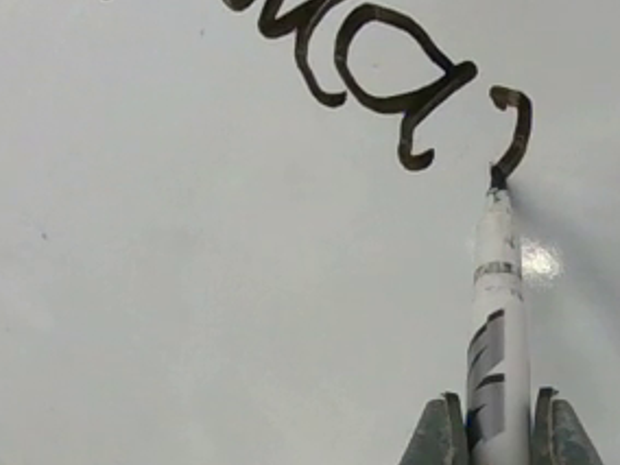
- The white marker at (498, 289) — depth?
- From where the picture was taken, the white marker at (498, 289) is about 0.154 meters away.
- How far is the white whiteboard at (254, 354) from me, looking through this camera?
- The distance between the camera and the white whiteboard at (254, 354) comes out to 0.238 meters.
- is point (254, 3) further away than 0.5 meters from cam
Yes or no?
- no
